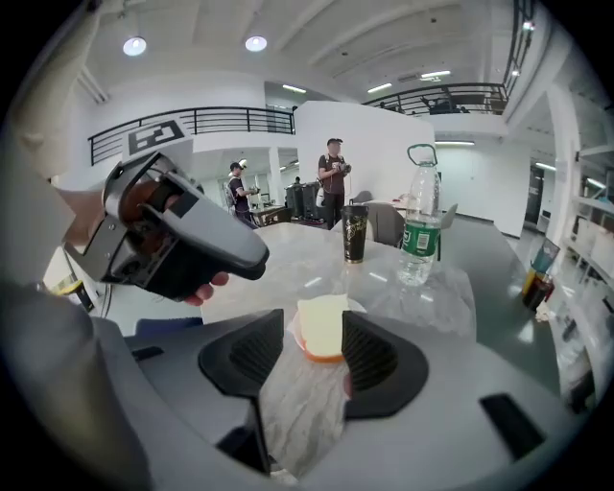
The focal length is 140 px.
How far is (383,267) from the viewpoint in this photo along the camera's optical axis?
0.432 m

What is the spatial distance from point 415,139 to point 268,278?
3129 mm

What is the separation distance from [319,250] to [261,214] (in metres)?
2.128

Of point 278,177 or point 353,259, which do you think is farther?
point 278,177

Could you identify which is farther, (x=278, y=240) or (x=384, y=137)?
(x=384, y=137)

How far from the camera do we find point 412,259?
0.312 m

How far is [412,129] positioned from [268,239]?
9.994 feet

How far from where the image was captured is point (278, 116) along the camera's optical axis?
11.966 ft

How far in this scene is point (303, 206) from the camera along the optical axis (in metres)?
3.751

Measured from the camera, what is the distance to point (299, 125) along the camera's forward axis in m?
3.611

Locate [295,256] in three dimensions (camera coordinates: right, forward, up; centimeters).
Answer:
(-5.8, 56.1, -5.4)

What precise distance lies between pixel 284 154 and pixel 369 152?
3.003 metres

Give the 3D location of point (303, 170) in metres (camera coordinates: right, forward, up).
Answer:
(-0.212, 4.022, 2.152)

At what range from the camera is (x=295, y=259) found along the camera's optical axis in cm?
53.8

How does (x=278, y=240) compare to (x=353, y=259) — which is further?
(x=278, y=240)

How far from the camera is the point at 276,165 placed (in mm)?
4108

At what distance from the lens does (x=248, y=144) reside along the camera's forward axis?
3.421m
